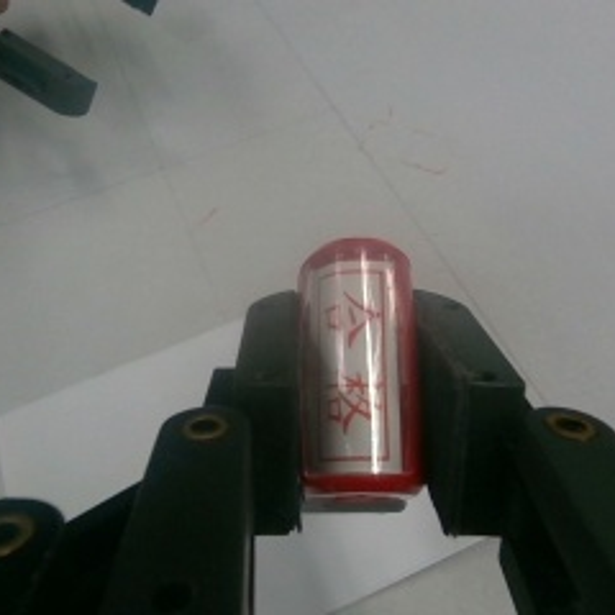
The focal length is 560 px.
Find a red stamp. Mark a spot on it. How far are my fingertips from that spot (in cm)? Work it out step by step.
Where the fingertips would meet: pixel (347, 349), depth ≈ 11.2 cm
Red stamp: pixel (357, 372), depth ≈ 9.1 cm
Ahead = object depth − fingertip depth = 9.1 − 11.2 = -2.1 cm
Right of the fingertips ≈ 0.0 cm
Down from the fingertips ≈ 0.2 cm
Straight-line distance = √(ahead² + right² + down²) = √((-2.1)² + 0.0² + 0.2²) = 2.1 cm
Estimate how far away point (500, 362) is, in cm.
8.1
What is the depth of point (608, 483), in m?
0.061
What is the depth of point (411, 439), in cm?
8.8
